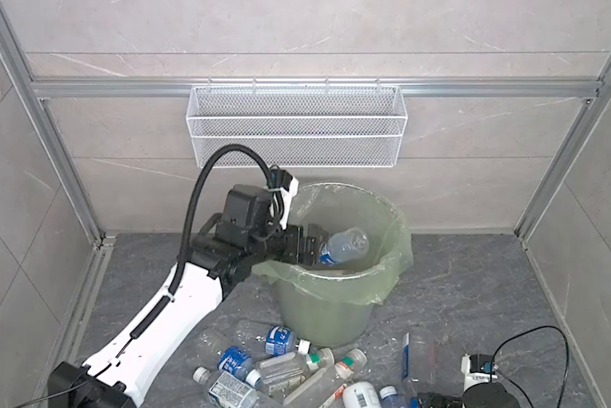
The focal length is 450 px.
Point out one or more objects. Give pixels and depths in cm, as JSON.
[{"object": "clear bottle green ring cap", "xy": [278, 375], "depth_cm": 90.2}]
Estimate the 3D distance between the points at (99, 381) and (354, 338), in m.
0.644
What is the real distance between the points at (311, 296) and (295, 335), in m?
0.182
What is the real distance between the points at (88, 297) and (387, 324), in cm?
74.1
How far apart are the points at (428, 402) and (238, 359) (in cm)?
38.4
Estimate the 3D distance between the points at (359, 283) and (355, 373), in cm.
27.8
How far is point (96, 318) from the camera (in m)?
1.066
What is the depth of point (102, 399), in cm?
47.7
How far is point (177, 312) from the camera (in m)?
0.522
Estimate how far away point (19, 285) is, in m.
0.911
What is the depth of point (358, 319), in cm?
90.1
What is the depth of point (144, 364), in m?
0.480
